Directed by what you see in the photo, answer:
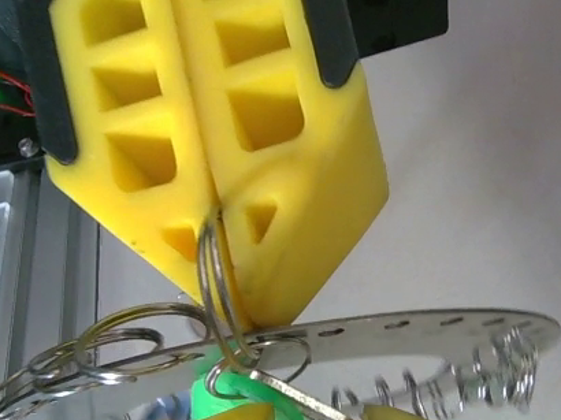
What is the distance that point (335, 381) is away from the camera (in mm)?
274

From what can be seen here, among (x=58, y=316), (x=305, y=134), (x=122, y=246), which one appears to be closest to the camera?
(x=305, y=134)

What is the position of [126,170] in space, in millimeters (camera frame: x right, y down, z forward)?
(-24, -6, 85)

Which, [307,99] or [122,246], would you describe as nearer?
[307,99]

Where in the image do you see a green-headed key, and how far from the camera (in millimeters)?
(236, 386), 94 millimeters

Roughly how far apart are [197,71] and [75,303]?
0.905 ft

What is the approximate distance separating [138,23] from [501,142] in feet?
1.010

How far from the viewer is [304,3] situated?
3.11 inches

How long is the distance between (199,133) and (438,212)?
26.7 cm

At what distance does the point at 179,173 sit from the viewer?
80mm

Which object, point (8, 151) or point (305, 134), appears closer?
point (305, 134)

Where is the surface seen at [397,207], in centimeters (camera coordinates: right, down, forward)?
(7.3, -0.2, 33.1)

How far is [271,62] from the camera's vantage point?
7.9 cm

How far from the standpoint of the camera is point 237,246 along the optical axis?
0.253ft

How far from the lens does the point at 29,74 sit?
88mm

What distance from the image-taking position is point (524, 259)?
298 millimetres

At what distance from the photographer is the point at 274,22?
8.2 centimetres

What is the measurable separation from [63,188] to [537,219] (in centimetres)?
29.4
